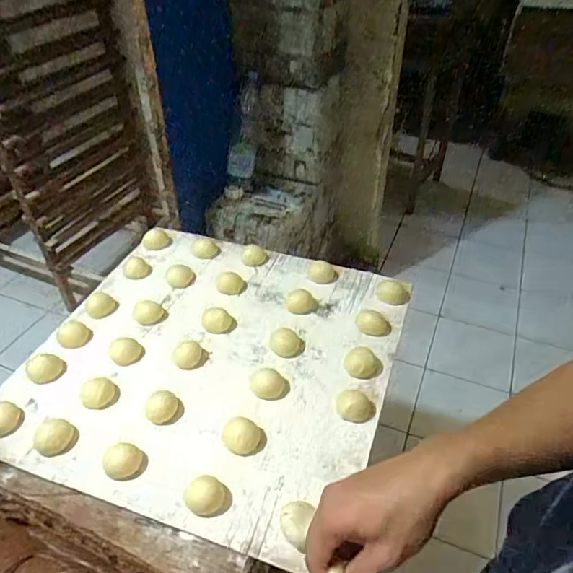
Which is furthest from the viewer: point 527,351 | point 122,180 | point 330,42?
point 122,180

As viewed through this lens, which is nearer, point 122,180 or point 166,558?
point 166,558

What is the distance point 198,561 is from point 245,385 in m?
0.264

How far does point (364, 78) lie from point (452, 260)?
1359mm

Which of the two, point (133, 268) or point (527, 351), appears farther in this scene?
point (527, 351)

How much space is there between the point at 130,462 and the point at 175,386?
0.147m

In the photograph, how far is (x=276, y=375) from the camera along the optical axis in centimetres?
79.9

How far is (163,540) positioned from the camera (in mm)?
622

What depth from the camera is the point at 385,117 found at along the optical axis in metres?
1.928

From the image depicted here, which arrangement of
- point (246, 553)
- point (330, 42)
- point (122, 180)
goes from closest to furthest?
point (246, 553) < point (330, 42) < point (122, 180)

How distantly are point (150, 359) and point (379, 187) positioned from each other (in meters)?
1.605

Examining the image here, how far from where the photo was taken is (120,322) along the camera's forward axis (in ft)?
2.998

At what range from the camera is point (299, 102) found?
1.622 metres

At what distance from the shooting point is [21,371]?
0.803 meters

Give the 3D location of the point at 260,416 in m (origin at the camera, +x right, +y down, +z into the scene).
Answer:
(-0.039, 0.197, 0.758)

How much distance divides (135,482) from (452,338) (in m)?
1.704

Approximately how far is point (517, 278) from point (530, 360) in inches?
22.98

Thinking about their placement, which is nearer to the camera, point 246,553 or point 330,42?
point 246,553

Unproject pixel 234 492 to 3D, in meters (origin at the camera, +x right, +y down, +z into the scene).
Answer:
(-0.069, 0.274, 0.661)

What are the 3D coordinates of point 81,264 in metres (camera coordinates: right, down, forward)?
(-1.028, -0.111, 2.500)

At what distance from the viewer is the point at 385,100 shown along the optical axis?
184.4cm

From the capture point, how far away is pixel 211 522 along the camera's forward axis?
631 mm

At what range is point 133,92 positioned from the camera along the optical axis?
2087mm
